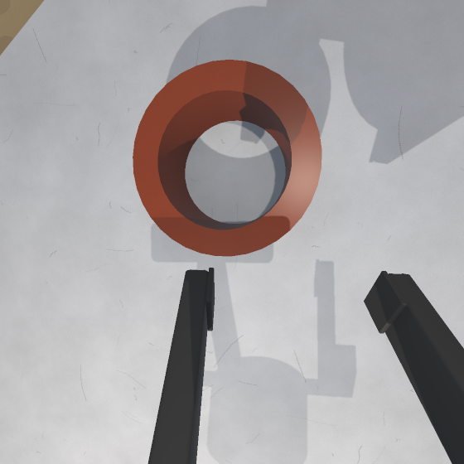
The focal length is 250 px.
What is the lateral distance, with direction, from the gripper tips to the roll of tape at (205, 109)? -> Left 4.2 cm
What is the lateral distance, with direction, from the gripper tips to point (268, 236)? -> Left 0.5 cm
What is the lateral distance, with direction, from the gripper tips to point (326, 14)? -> Right 3.7 cm
